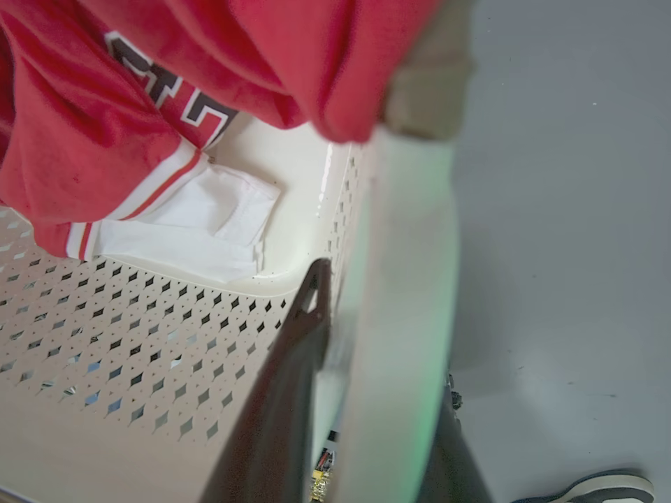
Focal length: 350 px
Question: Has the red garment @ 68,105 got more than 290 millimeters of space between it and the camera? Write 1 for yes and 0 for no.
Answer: 0

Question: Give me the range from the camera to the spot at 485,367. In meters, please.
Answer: ~0.552 meters

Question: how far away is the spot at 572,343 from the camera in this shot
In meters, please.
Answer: ~0.504 meters

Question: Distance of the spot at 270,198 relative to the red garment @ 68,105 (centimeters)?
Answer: ~11.6 centimeters

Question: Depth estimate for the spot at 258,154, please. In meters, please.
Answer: ~0.228 meters

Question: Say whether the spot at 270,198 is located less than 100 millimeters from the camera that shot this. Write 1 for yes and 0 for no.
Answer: 0

